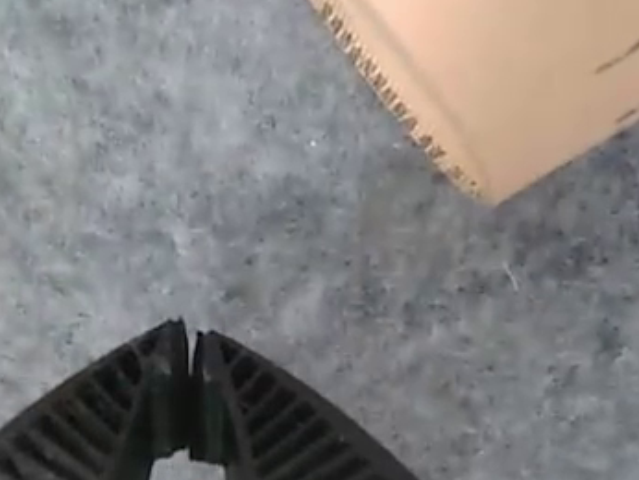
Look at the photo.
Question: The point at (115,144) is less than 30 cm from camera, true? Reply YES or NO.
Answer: YES

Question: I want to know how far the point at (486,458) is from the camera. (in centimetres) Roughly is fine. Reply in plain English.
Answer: The scene depth at the point at (486,458) is 15 cm.

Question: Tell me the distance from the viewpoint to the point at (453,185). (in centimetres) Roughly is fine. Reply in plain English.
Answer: From the viewpoint of this photo, the point at (453,185) is 15 cm away.

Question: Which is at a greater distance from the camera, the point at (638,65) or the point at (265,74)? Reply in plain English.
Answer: Of the point at (638,65) and the point at (265,74), the one farther from the camera is the point at (265,74).

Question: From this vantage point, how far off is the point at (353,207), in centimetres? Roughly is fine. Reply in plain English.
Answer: Seen from the camera, the point at (353,207) lies at a depth of 15 cm.

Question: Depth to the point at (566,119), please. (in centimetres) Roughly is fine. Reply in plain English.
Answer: The point at (566,119) appears at a camera distance of 10 cm.

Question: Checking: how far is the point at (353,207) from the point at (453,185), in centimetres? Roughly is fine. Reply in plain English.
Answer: Straight-line distance, the point at (353,207) to the point at (453,185): 2 cm.

